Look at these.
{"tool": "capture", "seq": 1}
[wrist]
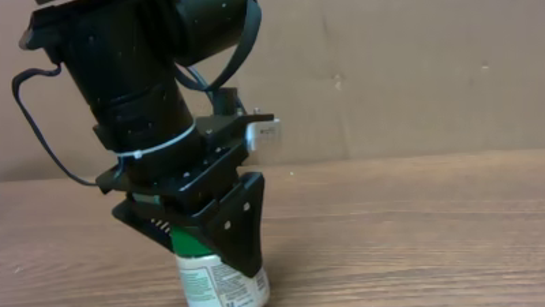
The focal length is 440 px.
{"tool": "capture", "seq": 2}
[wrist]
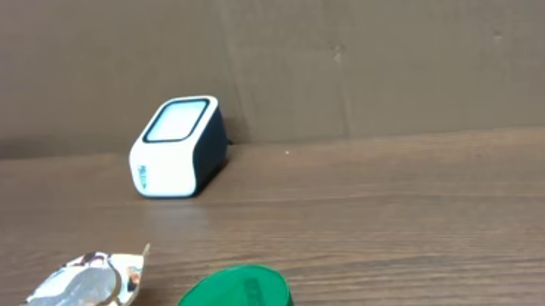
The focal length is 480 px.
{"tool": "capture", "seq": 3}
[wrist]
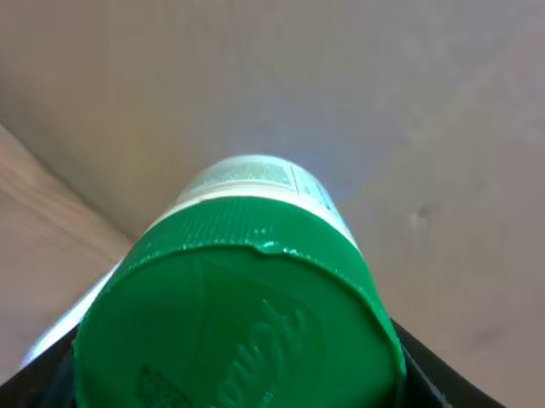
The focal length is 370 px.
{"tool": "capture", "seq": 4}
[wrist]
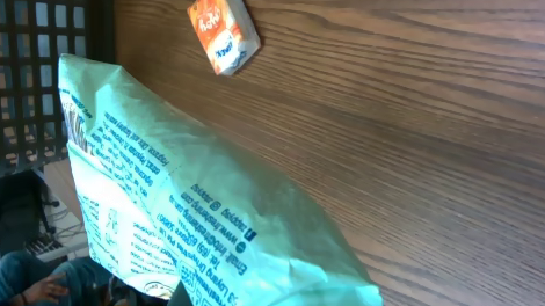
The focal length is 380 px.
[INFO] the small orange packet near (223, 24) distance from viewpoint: 0.32 m
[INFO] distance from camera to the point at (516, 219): 0.22 m
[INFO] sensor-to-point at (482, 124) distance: 0.23 m
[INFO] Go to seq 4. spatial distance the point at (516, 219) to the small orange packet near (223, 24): 0.25 m
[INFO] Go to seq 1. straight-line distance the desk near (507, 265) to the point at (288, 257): 0.21 m
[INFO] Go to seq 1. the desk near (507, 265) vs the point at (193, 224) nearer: the point at (193, 224)
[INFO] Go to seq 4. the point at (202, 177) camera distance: 0.07 m
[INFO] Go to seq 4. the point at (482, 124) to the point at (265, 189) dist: 0.20 m
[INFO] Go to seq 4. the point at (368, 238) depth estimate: 0.29 m
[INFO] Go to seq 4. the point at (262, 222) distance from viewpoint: 0.07 m
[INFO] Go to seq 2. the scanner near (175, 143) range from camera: 0.59 m
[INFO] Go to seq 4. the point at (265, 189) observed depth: 0.07 m
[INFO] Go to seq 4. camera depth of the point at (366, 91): 0.27 m
